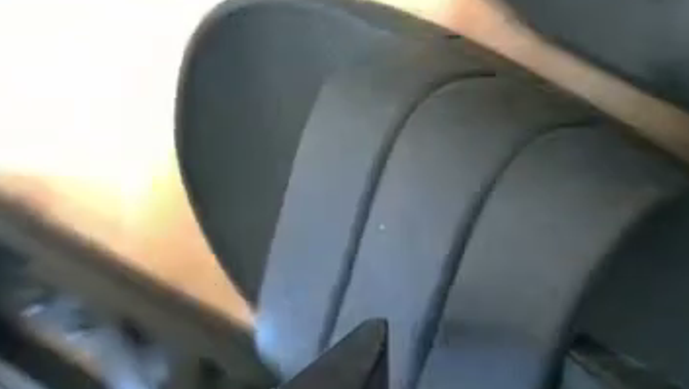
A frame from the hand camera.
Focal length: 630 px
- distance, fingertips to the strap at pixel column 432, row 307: 9 mm.
